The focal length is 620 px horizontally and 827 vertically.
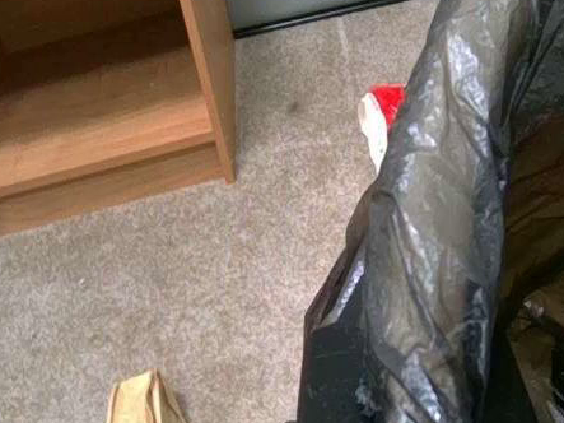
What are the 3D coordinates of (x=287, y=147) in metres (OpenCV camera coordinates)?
(0.010, -0.067, 0.901)

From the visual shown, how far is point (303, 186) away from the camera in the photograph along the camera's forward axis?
33.27 inches

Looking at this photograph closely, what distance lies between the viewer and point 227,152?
855mm

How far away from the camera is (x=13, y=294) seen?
0.83 meters

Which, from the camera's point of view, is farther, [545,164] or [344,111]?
[344,111]

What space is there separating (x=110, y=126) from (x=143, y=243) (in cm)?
14.4

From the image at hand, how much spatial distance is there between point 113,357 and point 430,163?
67.4 centimetres

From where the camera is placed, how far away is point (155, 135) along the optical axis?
86.4 cm

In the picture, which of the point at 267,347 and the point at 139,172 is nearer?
the point at 267,347

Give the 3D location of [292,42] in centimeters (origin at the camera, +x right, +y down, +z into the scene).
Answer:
(2.0, -21.0, 106.6)

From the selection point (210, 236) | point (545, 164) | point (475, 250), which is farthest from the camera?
point (210, 236)

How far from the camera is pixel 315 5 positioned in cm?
109.2

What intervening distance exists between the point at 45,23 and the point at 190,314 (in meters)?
0.53

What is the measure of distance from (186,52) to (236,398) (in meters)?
0.46

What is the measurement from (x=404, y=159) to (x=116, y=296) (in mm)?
722

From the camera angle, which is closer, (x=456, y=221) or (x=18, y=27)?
(x=456, y=221)

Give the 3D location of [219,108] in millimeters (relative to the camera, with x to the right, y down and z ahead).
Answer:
(-79, -98, 835)

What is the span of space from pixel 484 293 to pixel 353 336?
0.03 metres

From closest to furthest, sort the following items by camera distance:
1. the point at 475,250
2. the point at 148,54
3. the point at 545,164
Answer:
1. the point at 475,250
2. the point at 545,164
3. the point at 148,54

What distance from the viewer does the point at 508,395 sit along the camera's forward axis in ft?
0.36

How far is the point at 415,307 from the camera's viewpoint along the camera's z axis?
0.10 m

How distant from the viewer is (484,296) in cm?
10.4

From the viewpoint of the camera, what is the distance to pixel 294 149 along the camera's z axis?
89.4cm
